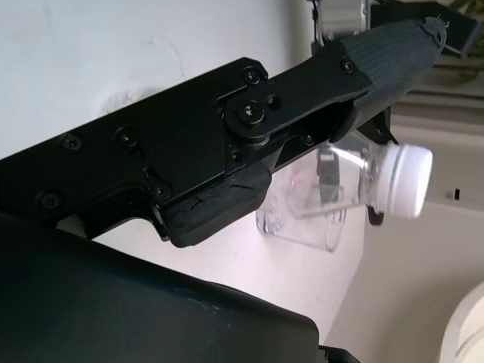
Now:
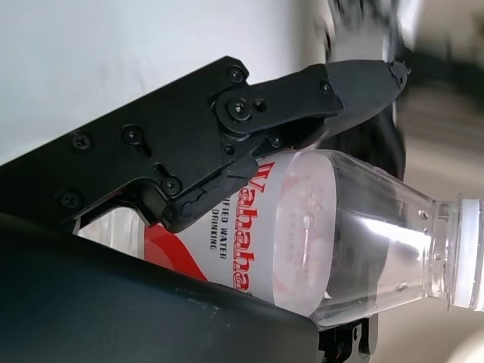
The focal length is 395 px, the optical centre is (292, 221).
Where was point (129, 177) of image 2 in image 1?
on the gripper
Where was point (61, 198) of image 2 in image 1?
on the gripper
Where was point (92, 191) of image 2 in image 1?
on the gripper
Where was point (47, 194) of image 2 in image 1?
on the gripper
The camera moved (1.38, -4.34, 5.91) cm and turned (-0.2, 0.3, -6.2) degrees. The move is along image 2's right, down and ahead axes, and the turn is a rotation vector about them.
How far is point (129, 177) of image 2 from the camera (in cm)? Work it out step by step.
In image 1: it moves with the camera, so can't triangulate
Depth by eye ≈ 7.5 cm
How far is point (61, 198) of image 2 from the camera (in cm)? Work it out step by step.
In image 1: it moves with the camera, so can't triangulate
Depth by eye ≈ 6.9 cm
